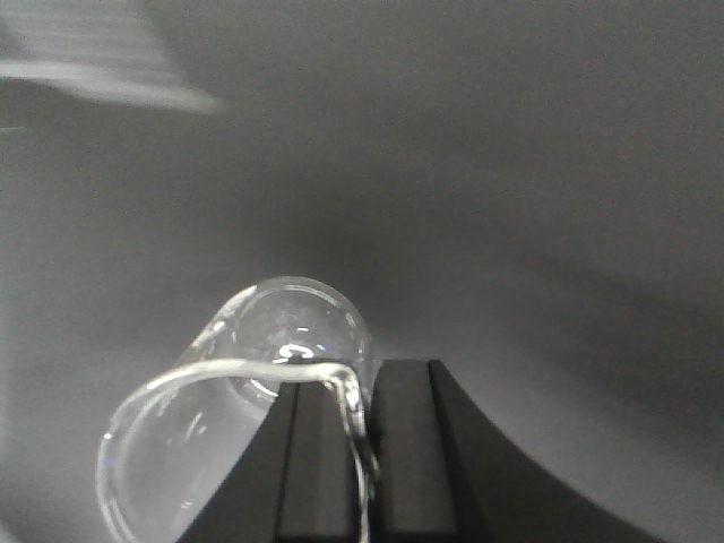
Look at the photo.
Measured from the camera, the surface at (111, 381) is 12.5 inches away.
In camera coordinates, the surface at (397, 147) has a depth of 12.9 inches.
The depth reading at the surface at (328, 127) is 13.4 inches.
